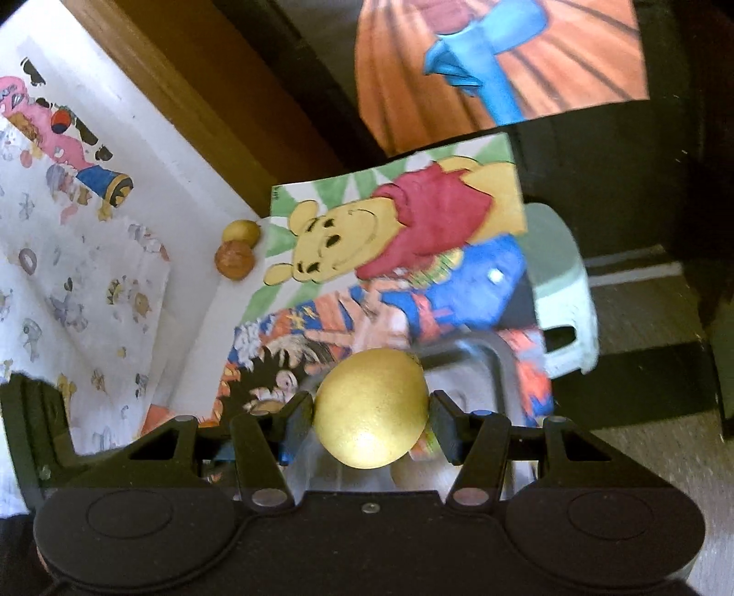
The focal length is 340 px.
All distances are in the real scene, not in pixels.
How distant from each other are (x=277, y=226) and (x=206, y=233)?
0.470 feet

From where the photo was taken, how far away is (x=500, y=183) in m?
0.345

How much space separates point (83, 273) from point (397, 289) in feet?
1.321

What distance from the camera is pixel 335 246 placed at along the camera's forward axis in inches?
17.21

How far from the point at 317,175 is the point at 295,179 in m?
0.071

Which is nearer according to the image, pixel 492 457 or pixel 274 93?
pixel 492 457

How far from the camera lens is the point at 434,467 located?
181mm

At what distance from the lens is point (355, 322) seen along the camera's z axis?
326 millimetres

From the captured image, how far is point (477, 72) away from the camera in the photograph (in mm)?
476

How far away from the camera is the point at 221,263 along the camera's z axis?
496 mm

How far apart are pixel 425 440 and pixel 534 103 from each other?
63.0cm

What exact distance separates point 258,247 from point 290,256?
98 millimetres

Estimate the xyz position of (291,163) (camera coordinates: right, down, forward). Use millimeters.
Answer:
(-140, -271, 556)

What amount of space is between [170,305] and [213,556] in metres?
0.519

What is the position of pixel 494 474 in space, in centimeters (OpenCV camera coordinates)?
(2.6, 3.3, 6.2)

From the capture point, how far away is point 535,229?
1.993 feet

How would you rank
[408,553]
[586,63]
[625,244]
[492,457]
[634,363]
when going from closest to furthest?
[408,553] < [492,457] < [586,63] < [634,363] < [625,244]

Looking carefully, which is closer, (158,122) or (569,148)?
(158,122)

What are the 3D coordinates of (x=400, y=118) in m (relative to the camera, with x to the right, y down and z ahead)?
(0.058, -0.389, 0.593)

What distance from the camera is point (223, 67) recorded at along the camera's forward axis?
419 mm

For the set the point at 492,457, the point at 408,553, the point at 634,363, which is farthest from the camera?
the point at 634,363

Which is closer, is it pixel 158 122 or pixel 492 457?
pixel 492 457

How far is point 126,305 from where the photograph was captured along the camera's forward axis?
38.1 centimetres
